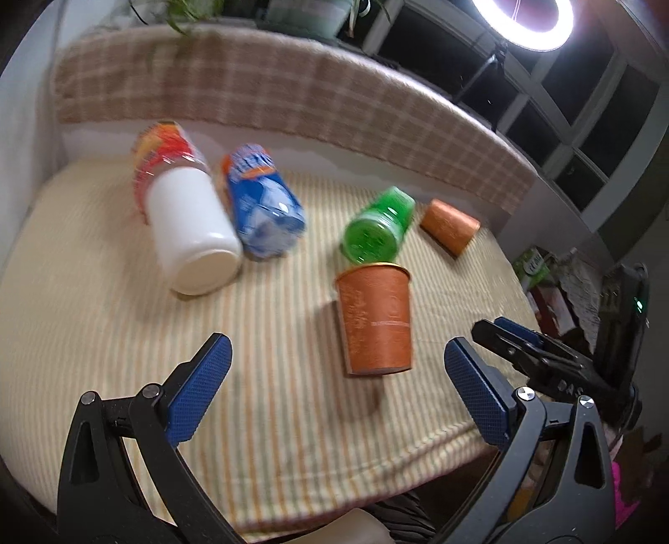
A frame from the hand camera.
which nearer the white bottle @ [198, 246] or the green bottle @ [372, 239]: The white bottle.
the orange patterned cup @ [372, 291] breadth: 5.7 centimetres.
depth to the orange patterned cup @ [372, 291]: 20.4 centimetres.
